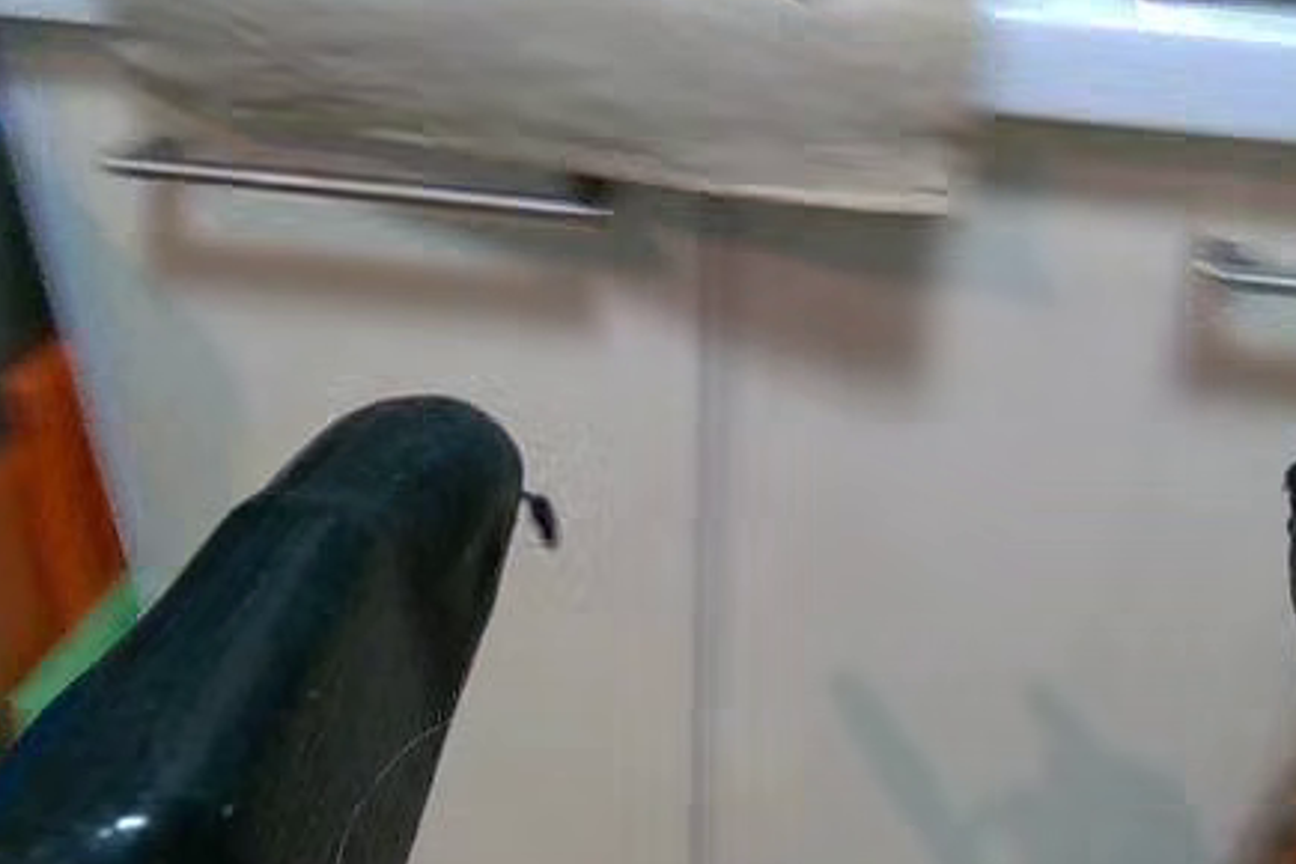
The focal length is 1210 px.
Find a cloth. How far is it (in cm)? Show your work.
Position in the image: (382, 46)
Edges: (120, 44), (969, 44)
Apparent size = 969 - 120 = 849 px
Actual size ≈ 32.2 cm
Depth = focal length · actual size / apparent size = 1210 · 32.2 / 849 = 45.9 cm
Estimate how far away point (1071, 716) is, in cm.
57.2
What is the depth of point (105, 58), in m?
0.478
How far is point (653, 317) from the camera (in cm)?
50.2
